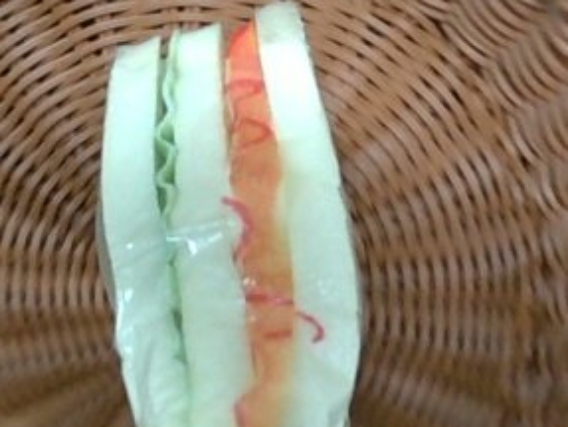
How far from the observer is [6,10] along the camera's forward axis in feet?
0.803

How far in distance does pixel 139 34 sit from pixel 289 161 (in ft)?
0.350

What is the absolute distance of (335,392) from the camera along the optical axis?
14.3cm

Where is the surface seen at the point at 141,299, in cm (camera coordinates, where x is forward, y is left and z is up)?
(15.0, 2.8, -1.7)

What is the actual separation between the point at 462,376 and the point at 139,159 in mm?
147

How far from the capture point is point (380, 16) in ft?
0.785

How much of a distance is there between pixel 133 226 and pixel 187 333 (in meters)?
0.026

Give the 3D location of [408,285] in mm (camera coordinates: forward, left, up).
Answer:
(250, -41, -24)

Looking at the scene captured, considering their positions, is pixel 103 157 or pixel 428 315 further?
pixel 428 315

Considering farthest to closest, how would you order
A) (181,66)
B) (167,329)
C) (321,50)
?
(321,50) > (181,66) > (167,329)

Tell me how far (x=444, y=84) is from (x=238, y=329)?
0.426ft

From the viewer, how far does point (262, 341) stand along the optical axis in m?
0.144

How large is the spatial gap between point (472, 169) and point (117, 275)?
13.3 centimetres

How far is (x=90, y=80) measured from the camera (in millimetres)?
246

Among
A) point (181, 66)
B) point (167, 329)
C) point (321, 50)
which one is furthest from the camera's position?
point (321, 50)

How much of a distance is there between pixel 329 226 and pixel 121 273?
4.2 cm

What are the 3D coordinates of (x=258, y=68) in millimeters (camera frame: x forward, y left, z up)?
(167, 6, 32)

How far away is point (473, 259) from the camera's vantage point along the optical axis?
0.816 feet

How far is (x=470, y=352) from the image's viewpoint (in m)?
0.253

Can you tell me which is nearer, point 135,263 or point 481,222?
point 135,263

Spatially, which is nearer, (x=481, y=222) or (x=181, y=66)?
(x=181, y=66)

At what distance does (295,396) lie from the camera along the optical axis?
0.141 meters

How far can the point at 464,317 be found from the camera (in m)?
0.251
